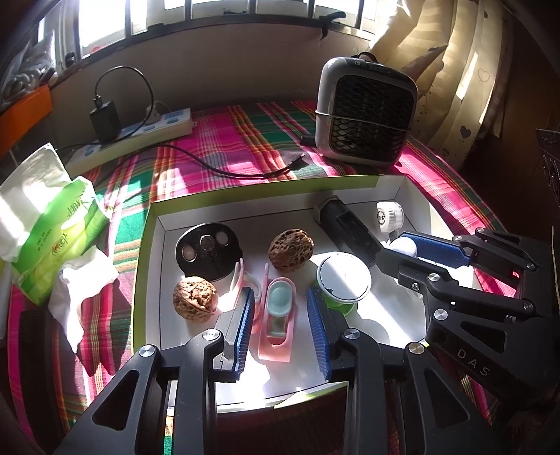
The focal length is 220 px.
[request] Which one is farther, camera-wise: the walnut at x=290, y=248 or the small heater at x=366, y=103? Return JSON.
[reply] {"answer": "small heater"}
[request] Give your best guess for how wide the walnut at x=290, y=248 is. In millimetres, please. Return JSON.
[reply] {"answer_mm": 31}
